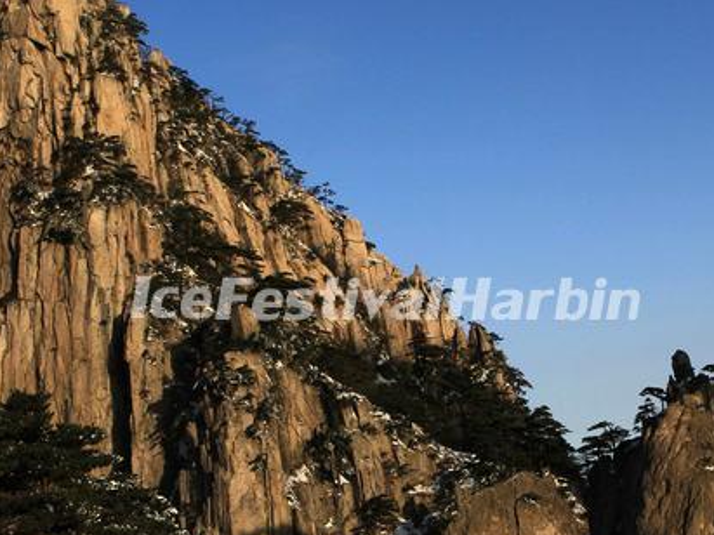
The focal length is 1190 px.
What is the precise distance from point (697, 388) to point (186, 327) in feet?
103

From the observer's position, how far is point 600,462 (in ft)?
237

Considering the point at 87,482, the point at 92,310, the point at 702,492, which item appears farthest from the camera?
the point at 92,310

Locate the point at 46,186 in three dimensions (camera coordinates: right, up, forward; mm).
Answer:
(-20513, 5300, 79427)

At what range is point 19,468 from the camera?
4467 centimetres

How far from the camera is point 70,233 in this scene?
7629 cm

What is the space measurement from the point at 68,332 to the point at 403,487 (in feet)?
75.9

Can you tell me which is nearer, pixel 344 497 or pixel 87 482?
pixel 87 482

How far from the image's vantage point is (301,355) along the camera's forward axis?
2975 inches

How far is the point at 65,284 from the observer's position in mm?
76217

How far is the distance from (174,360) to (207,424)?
6.87 meters

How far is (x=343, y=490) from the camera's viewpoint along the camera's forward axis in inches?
2763

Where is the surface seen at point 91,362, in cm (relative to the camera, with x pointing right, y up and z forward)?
(-1652, -592, 7448)

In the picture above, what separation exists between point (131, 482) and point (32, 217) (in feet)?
70.0

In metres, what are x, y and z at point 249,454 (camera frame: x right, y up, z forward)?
(-6.07, -10.56, 67.24)

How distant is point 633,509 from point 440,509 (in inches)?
424

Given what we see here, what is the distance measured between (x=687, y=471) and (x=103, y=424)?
3459 centimetres

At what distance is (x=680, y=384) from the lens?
2784 inches

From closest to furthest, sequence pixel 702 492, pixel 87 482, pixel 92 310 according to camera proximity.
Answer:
pixel 87 482, pixel 702 492, pixel 92 310

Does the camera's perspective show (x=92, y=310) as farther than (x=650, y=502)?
Yes

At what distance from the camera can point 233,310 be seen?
74.9 meters

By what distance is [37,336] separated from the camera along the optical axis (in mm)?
75485
